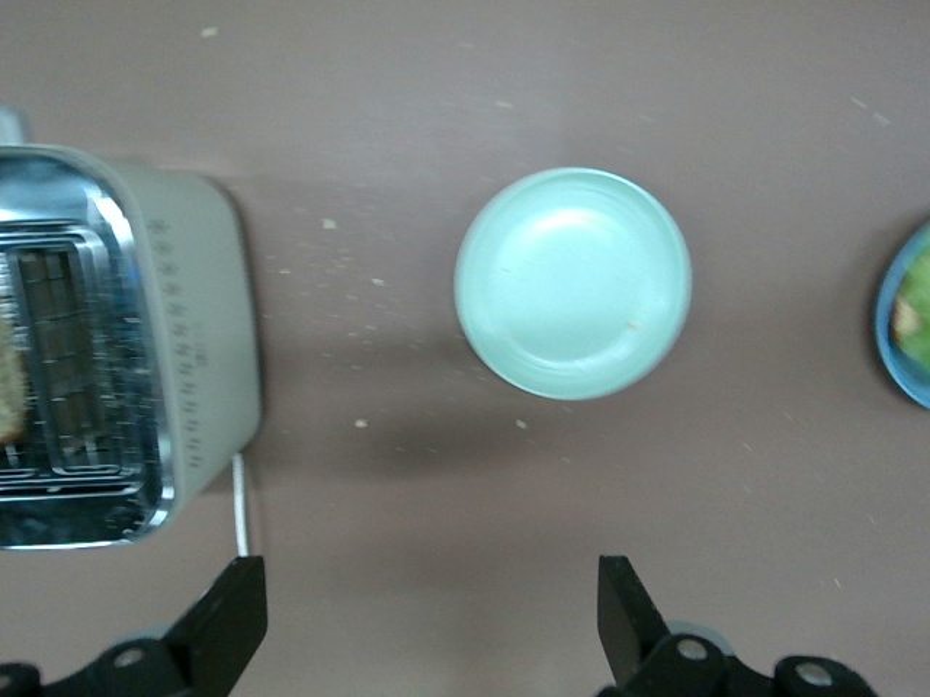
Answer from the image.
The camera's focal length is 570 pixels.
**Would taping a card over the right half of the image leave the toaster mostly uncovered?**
yes

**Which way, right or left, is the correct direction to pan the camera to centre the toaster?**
left

